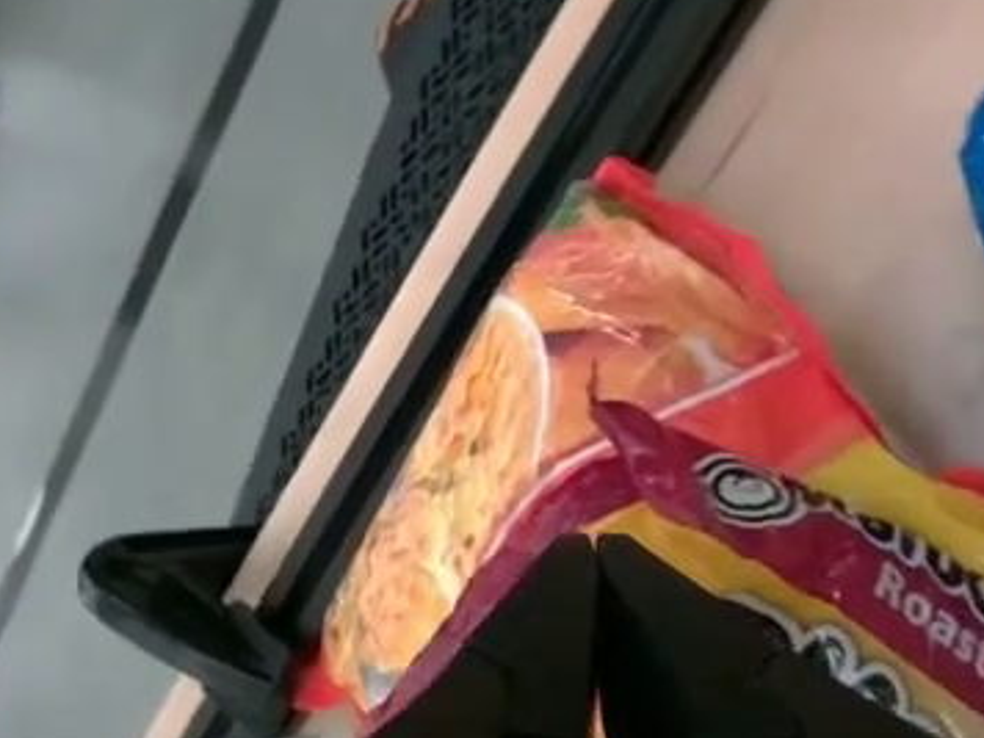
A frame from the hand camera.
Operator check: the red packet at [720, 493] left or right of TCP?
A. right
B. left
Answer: A.
